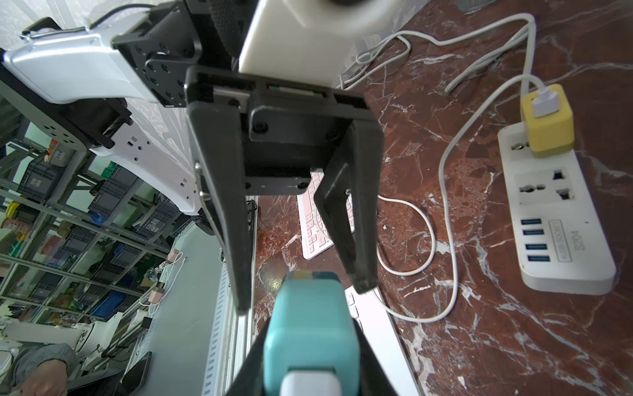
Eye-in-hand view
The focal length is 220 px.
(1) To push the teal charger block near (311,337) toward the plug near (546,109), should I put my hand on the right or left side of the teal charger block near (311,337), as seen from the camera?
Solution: Left
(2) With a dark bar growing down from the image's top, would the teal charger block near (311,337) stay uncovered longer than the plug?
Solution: Yes
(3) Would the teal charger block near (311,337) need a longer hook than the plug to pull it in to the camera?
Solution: No
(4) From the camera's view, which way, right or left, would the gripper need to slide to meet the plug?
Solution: Right
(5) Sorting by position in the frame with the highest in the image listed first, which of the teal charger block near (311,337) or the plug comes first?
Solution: The plug
